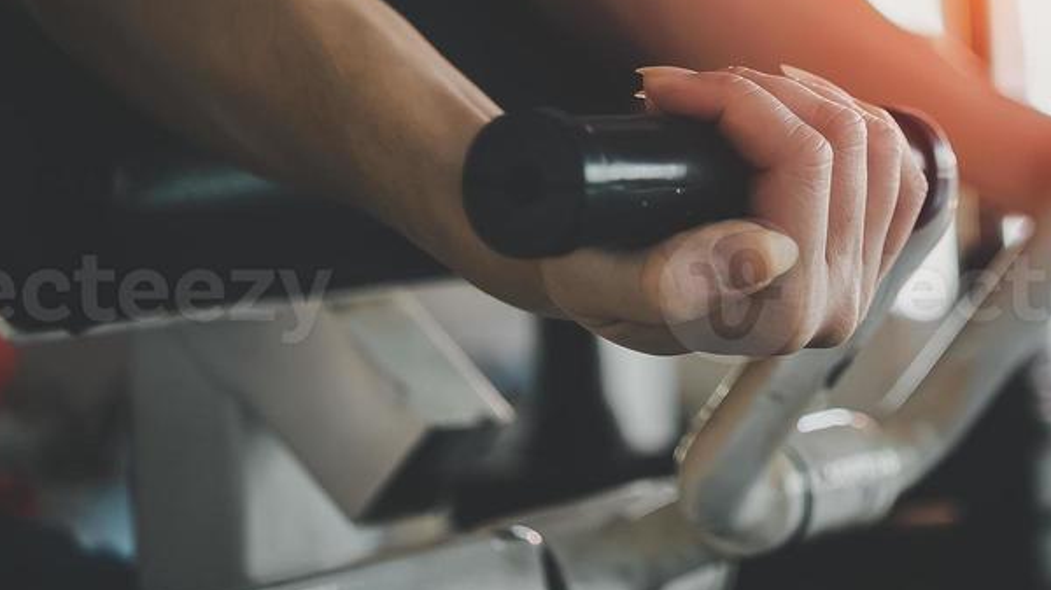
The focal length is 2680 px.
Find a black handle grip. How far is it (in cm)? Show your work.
Location: (624, 182)
Endpoints: (459, 193), (950, 161)
Span in pixels = √((950 - 459)² + (193 - 161)²) = 492 px
Actual span ≈ 12.4 cm
Distance from the camera = focal length · actual span / span in pixels = 2680 · 12.4 / 492 = 67.5 cm
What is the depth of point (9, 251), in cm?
83.9
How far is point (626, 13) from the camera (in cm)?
110.9
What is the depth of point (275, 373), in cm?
95.8
